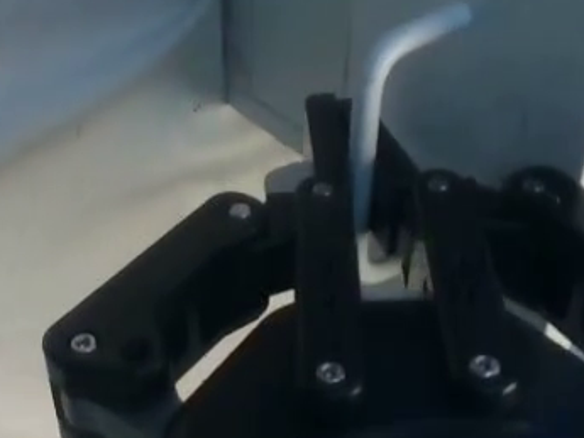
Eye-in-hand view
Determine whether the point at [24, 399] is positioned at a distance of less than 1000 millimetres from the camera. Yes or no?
yes
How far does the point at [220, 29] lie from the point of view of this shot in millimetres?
about 568 millimetres
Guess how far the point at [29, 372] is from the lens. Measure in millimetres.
about 601 millimetres
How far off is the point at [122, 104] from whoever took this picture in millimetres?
about 548 millimetres
